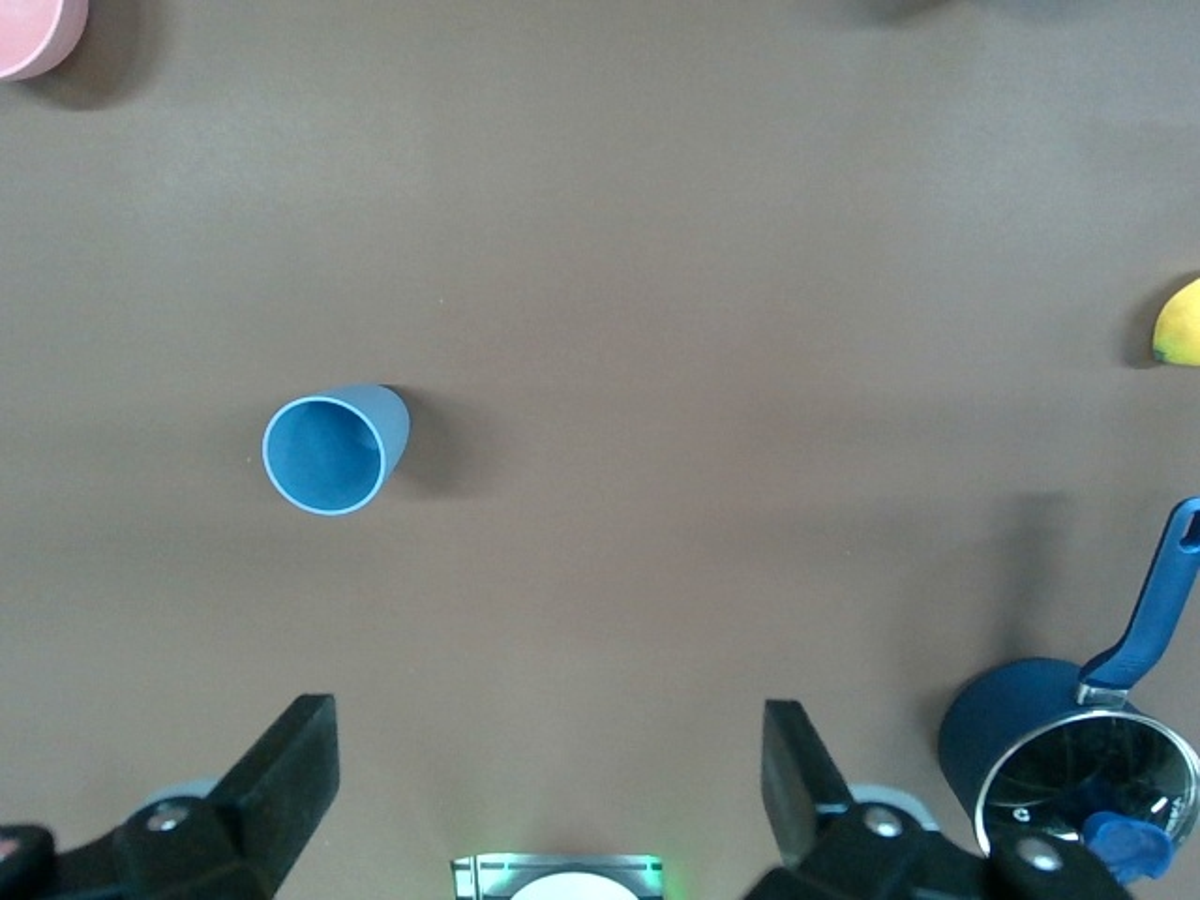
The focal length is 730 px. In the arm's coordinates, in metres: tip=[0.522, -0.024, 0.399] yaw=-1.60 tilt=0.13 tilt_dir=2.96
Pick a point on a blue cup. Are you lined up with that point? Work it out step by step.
Blue cup: pixel (334, 441)
Where the gripper would land: (595, 401)
Gap right in the picture ~ -0.192 m
Gap up in the picture ~ -0.024 m
Picture right, in the arm's axes = (cos(yaw), sin(yaw)) = (cos(-1.60), sin(-1.60)) = (-0.029, -1.000)
Picture up, in the arm's axes = (-sin(yaw), cos(yaw)) = (1.000, -0.029)
Move = gap right * picture right + gap up * picture up = -0.192 * (-0.029, -1.000) + (-0.024) * (1.000, -0.029) = (-0.018, 0.193) m
Goal = tip + move = (0.522, -0.024) + (-0.018, 0.193) = (0.504, 0.169) m
Distance to move = sqrt((-0.018)**2 + 0.193**2) = 0.194 m
Lined up (within 0.02 m)? 0.194 >= 0.02, so no
